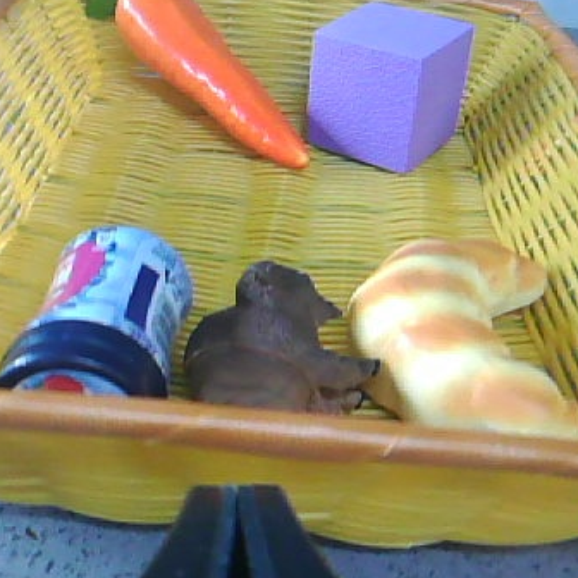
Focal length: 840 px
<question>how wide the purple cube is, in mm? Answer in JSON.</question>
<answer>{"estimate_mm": 79}</answer>
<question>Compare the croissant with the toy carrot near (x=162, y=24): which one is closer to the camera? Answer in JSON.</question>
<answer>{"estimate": "croissant"}</answer>
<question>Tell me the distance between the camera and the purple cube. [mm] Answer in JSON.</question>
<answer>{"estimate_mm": 397}</answer>
